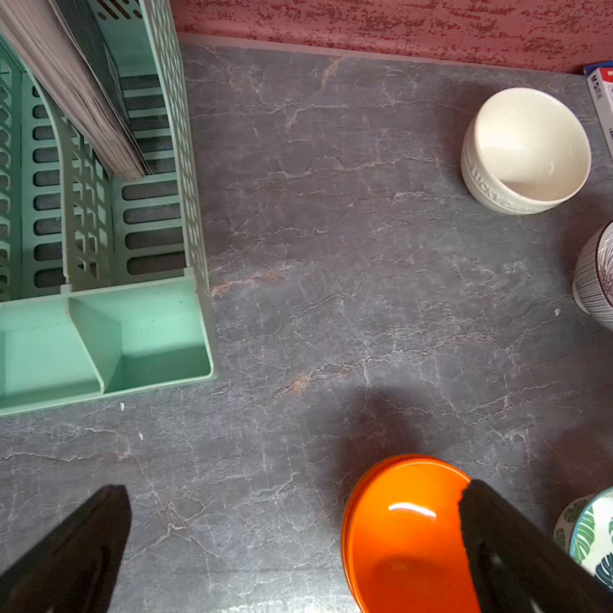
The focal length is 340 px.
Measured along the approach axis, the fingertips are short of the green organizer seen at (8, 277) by 0.21 m.
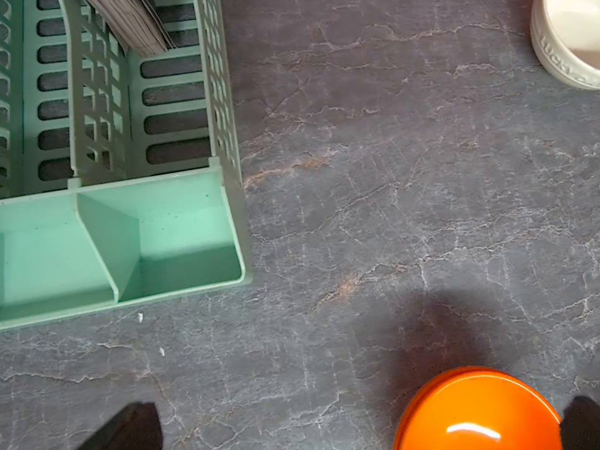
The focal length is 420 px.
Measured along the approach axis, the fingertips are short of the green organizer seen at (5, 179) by 0.21 m.
